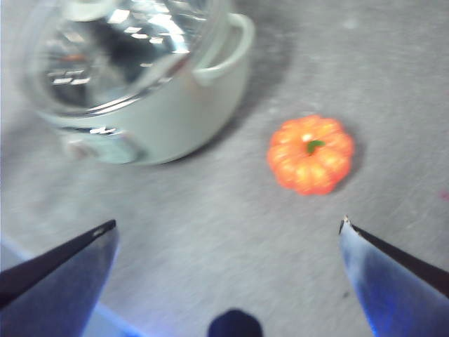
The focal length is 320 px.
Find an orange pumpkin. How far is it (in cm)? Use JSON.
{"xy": [311, 151], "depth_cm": 30.5}
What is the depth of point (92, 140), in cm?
31.8
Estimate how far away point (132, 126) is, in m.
0.30
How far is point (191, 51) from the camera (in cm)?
28.4
